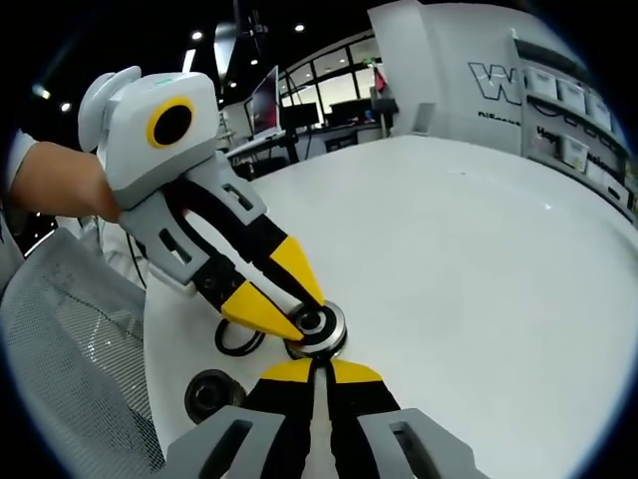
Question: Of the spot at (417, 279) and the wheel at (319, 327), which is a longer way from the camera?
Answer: the spot at (417, 279)

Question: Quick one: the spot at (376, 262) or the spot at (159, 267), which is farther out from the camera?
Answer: the spot at (376, 262)

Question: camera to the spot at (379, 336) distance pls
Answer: 5.1 inches

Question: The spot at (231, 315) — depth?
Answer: 3.9 inches

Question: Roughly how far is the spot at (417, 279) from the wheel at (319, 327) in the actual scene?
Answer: 3.7 inches

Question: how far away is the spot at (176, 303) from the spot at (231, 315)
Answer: 6.1 inches

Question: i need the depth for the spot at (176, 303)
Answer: 7.7 inches

